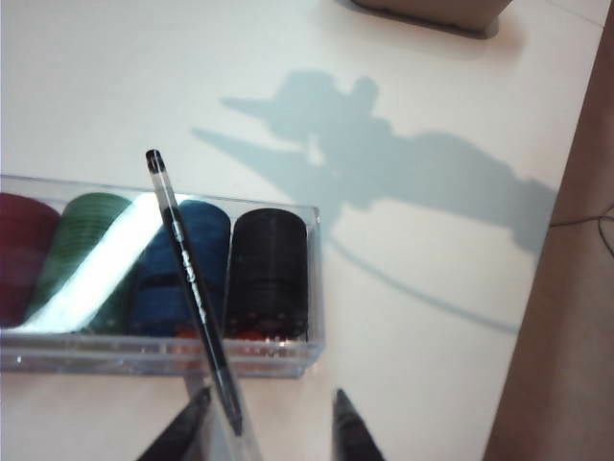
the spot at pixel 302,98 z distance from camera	33.0 cm
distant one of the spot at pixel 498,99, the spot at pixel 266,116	The spot at pixel 498,99
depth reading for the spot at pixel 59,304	17.3 cm
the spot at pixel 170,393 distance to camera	19.7 cm
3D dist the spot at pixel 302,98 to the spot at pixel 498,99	17.9 cm
